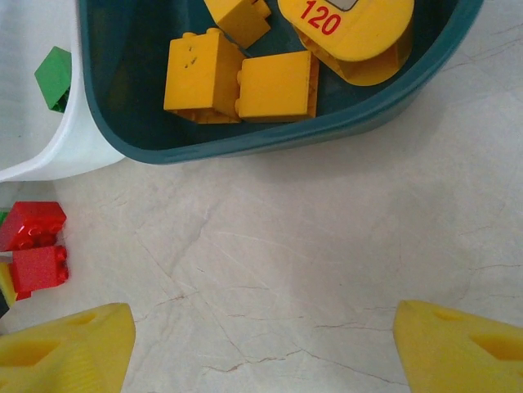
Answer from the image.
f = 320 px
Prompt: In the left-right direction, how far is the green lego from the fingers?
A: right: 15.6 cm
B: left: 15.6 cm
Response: B

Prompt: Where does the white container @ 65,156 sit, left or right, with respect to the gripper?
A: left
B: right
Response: A

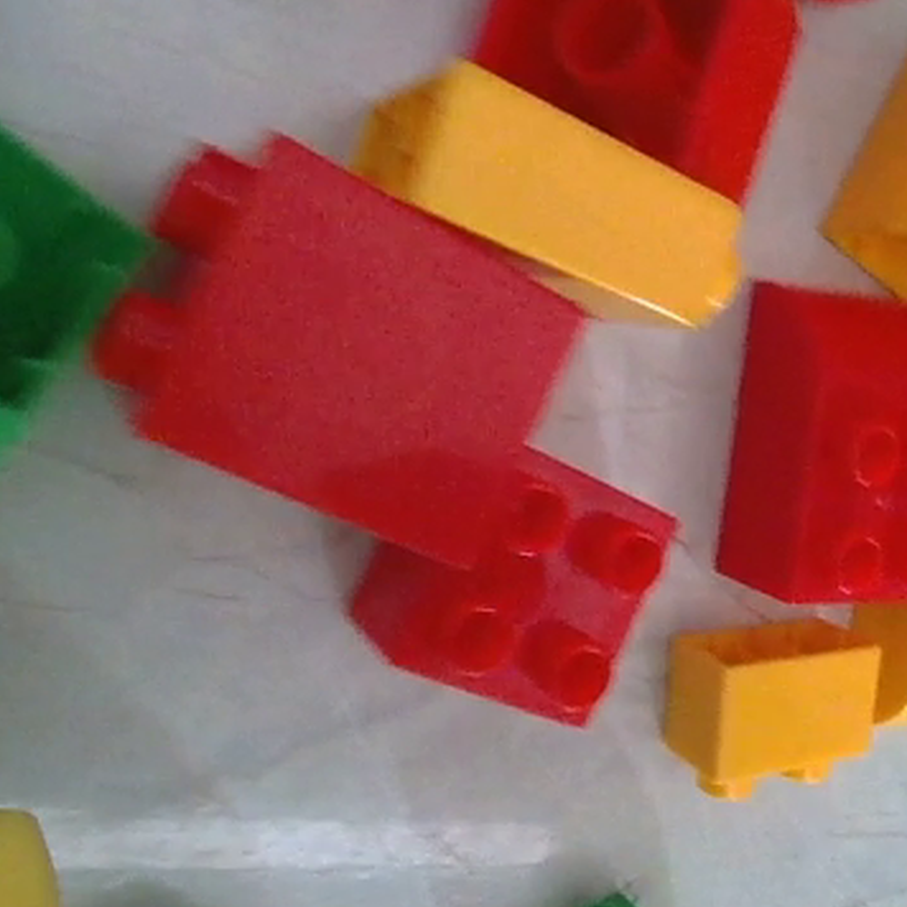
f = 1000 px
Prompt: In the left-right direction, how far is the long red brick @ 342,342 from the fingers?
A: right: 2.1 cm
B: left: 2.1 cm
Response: B

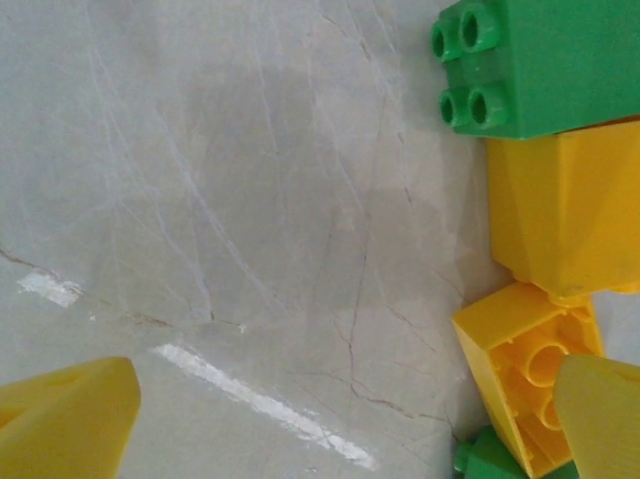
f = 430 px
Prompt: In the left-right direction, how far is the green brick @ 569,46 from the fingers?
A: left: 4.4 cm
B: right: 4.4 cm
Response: B

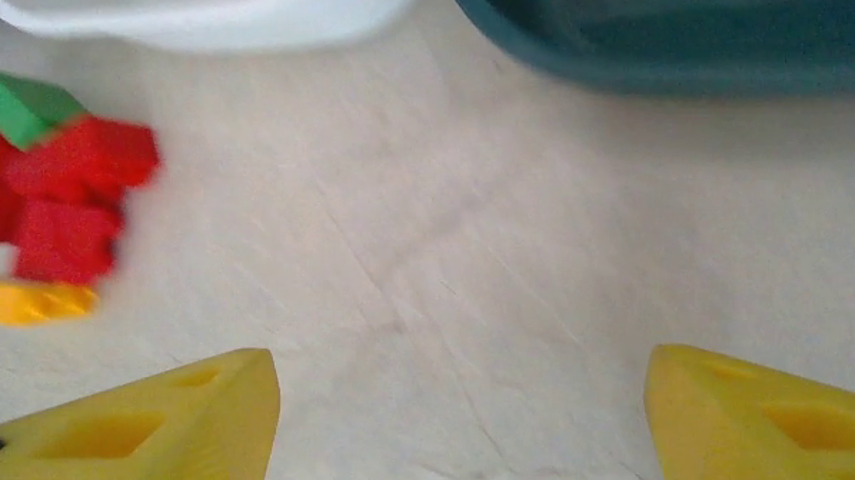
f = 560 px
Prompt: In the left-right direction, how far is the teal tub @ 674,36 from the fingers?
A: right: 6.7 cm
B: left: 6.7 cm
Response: A

